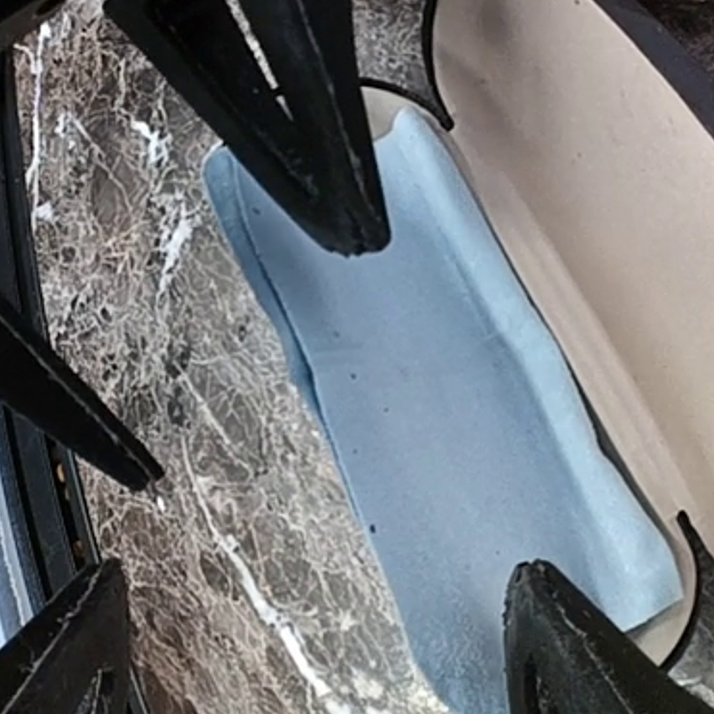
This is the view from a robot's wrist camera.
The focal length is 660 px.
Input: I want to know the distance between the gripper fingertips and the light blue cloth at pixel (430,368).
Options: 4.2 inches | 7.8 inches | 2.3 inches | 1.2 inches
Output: 2.3 inches
